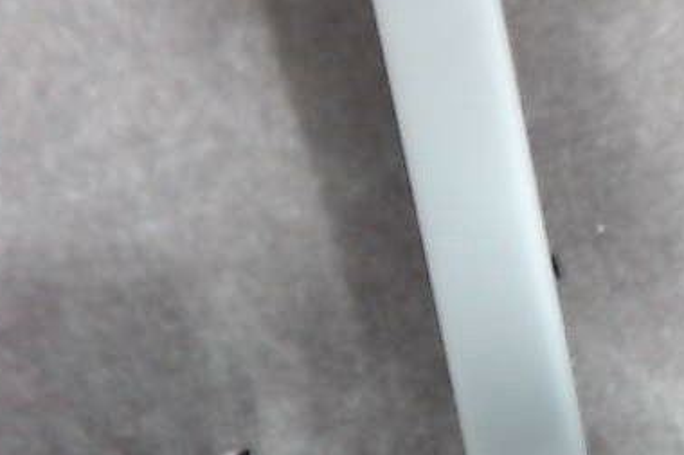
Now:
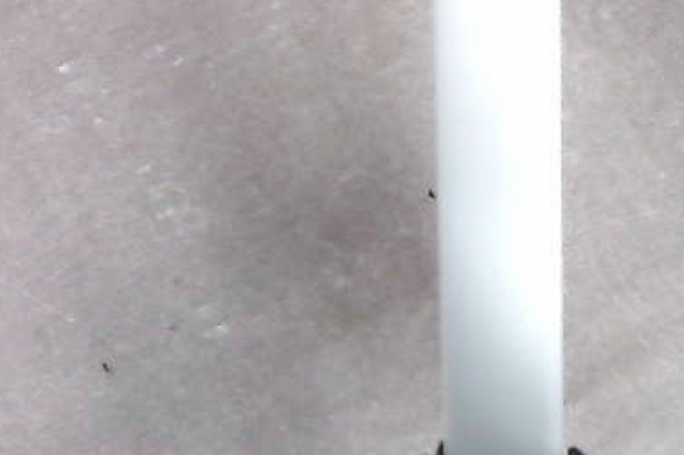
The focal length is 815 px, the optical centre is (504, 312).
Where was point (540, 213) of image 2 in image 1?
moved
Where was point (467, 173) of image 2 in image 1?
moved
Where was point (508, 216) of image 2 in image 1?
moved
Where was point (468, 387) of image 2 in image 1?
moved
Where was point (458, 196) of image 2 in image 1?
moved
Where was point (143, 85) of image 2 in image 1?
out of view
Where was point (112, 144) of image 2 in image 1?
out of view
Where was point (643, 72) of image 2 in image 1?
out of view
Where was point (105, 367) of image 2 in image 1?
out of view
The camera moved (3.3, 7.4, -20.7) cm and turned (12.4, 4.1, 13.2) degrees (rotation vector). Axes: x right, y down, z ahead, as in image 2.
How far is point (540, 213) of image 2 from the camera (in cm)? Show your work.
Same point in image 1: it moved, so can't triangulate
Estimated depth ≈ 11.5 cm
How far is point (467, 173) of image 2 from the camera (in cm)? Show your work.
Same point in image 1: it moved, so can't triangulate
Estimated depth ≈ 11.4 cm
